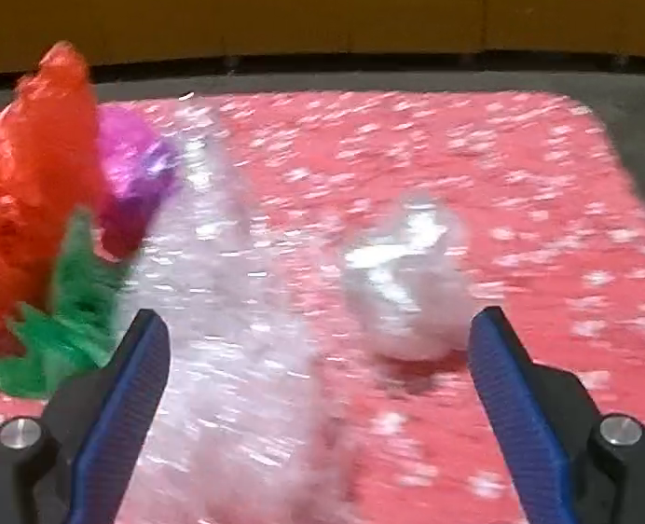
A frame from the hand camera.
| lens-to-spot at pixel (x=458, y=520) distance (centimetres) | 17.8 |
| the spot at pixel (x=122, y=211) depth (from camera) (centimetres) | 26.8 |
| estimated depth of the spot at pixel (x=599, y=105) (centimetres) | 135.8 |
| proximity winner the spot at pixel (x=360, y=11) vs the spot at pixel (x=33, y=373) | spot at pixel (x=33, y=373) |
